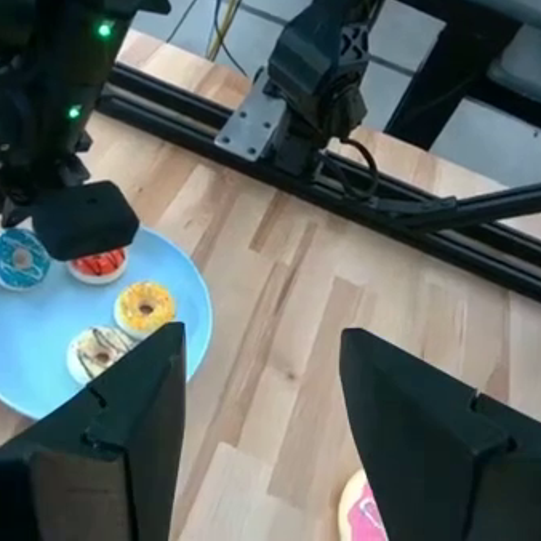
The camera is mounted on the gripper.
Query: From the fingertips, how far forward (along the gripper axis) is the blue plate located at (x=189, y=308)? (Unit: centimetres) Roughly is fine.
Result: approx. 29 centimeters
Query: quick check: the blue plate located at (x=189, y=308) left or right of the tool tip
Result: left
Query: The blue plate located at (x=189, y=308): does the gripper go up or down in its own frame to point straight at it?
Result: down
